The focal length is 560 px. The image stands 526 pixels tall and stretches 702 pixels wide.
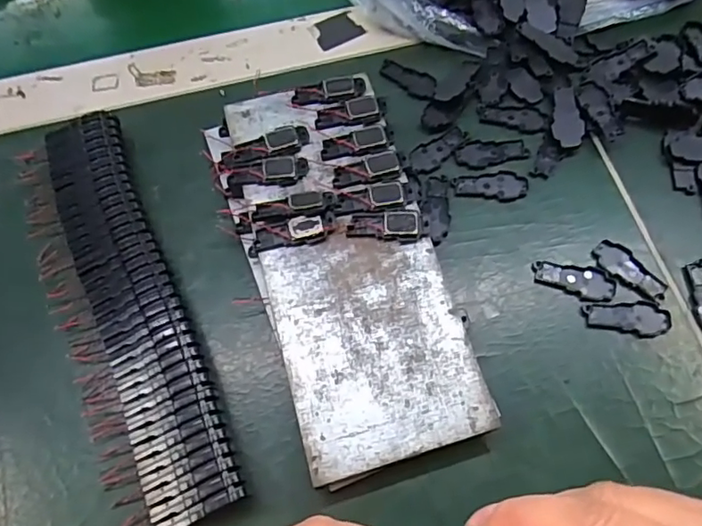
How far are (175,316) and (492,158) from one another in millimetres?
180

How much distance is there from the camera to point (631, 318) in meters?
0.26

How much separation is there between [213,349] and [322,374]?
0.06 m

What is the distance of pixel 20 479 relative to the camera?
24.2 cm

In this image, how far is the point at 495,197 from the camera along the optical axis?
288mm

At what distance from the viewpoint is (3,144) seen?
32.5 centimetres

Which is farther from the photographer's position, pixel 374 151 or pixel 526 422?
pixel 374 151

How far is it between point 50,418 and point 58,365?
0.95 inches

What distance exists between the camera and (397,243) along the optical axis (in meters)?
0.26

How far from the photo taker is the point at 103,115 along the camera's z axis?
0.31m

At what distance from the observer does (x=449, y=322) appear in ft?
0.81

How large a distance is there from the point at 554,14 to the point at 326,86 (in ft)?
0.48

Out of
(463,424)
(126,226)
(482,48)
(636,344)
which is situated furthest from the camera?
(482,48)

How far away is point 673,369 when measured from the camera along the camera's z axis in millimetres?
246

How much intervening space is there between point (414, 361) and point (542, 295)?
7.5cm

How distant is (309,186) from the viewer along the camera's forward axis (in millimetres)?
279

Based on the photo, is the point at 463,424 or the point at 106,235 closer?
the point at 463,424

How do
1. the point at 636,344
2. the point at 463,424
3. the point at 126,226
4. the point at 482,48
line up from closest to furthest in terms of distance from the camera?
the point at 463,424 < the point at 636,344 < the point at 126,226 < the point at 482,48

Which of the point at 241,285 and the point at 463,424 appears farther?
the point at 241,285

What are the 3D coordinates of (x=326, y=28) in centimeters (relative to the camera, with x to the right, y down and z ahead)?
(-1.5, -14.4, 34.5)

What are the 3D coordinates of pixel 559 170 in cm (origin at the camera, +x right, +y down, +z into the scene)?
(11.2, -5.0, 29.3)

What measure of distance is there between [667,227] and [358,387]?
178 millimetres

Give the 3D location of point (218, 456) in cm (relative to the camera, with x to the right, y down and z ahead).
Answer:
(-5.3, 7.9, 22.9)
